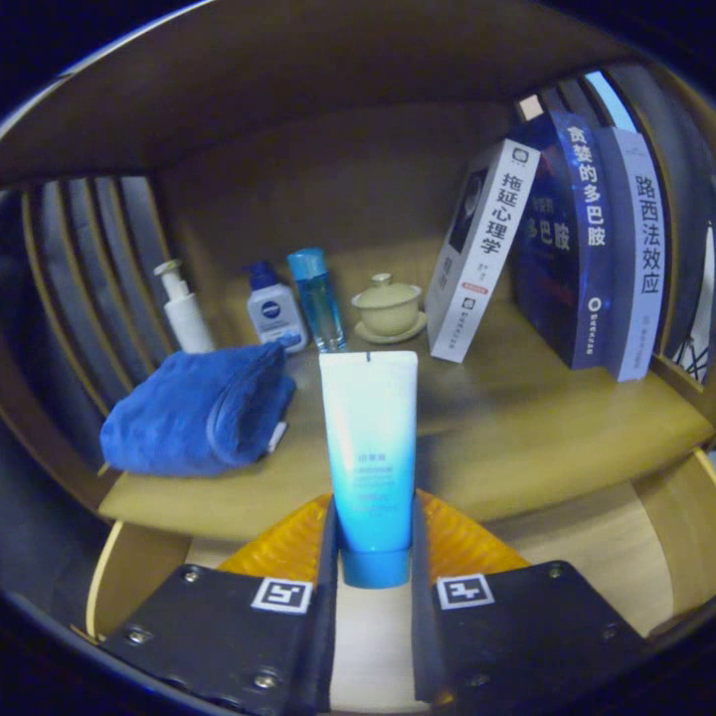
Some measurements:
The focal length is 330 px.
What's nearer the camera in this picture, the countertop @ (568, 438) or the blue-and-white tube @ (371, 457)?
The blue-and-white tube.
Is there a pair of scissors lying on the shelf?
No
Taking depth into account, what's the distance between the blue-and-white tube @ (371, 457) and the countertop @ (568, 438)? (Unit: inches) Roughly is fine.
Roughly 6 inches.
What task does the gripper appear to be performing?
Picking up or placing a squeeze tube
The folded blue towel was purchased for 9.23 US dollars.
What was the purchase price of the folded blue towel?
The folded blue towel was purchased for 9.23 US dollars.
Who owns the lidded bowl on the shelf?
The photo cannot tell
